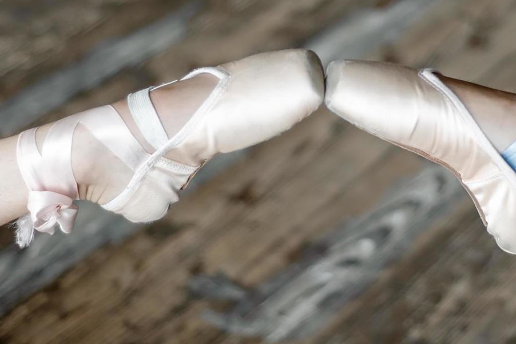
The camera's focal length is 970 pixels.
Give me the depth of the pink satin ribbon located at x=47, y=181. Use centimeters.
70.4

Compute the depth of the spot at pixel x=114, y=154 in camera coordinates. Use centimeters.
71.6

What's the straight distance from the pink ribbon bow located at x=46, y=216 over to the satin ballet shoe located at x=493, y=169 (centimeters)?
33.4

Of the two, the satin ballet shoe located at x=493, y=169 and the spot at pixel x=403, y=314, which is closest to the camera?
satin ballet shoe located at x=493, y=169

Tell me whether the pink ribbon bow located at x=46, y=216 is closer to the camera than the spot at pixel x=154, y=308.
yes

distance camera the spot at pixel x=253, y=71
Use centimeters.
71.7

